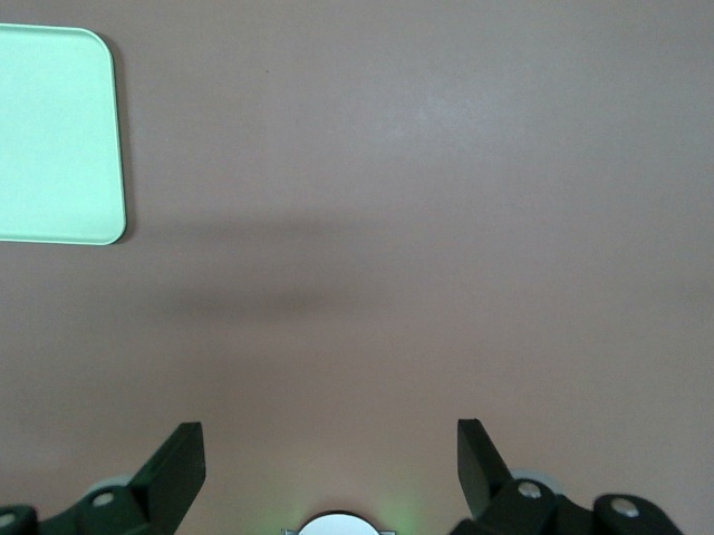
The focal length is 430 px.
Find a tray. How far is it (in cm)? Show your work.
Location: (60, 156)
Endpoints: (63, 28), (63, 242)
Span in pixels = 242 - 28 = 214 px
Real span: about 26.7 cm
Depth = focal length * real span / span in pixels = 430 * 26.7 / 214 = 53.6 cm
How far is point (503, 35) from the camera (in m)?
0.523
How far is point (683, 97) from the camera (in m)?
0.539
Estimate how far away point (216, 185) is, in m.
0.568
